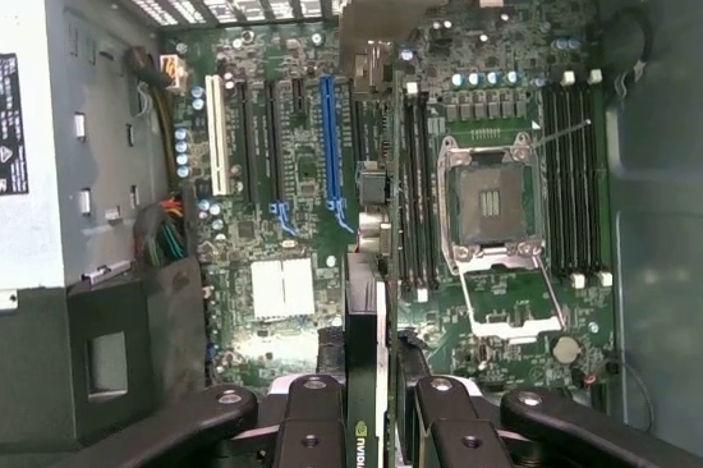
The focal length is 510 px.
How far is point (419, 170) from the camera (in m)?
0.374
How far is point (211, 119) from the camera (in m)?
0.361
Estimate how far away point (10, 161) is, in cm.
22.7
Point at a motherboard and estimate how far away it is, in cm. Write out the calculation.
Position in the image: (501, 189)
Edge pixels: (198, 211), (605, 177)
Apparent span = √((605 - 198)² + (211 - 177)²) = 408 px
True span ≈ 30.5 cm
Distance = focal length × true span / apparent span = 510 × 30.5 / 408 = 38.1 cm
